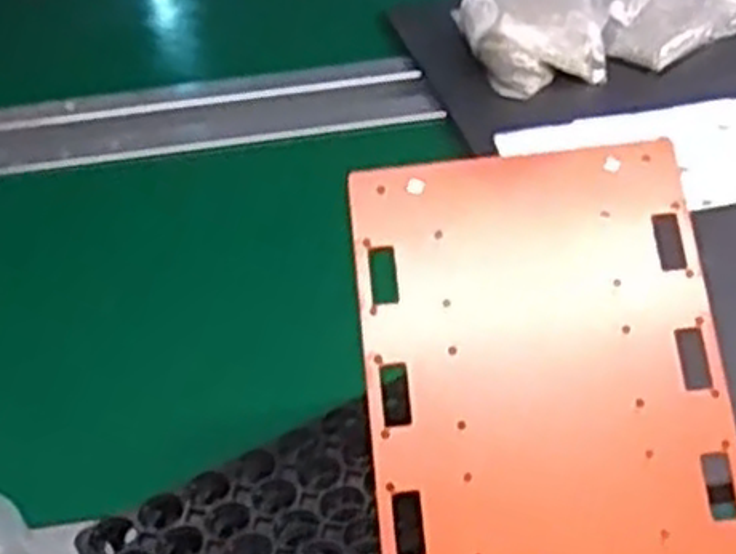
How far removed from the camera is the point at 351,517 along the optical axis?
483 millimetres

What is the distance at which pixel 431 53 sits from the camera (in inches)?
38.48

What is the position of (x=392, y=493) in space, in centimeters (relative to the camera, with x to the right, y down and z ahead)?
(1.1, 9.4, 45.7)

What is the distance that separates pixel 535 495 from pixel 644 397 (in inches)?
2.61

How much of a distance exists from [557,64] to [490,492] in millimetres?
521

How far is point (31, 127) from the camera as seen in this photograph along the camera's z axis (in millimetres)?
967

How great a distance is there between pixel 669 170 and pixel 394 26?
557 mm

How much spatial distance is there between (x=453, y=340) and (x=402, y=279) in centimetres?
3.9

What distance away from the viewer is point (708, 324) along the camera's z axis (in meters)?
0.47

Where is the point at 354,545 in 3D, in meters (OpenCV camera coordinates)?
(-0.006, 0.119, 0.470)

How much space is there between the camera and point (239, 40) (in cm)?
141.0

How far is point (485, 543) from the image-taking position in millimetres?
444

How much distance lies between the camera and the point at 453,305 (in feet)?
1.62

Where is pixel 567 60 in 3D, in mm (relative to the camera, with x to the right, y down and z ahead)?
(165, -178, 888)

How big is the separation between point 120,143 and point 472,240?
1.657 feet

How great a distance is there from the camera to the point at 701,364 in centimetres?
46.4

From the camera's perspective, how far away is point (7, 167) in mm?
924

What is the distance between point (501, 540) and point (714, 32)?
613 mm
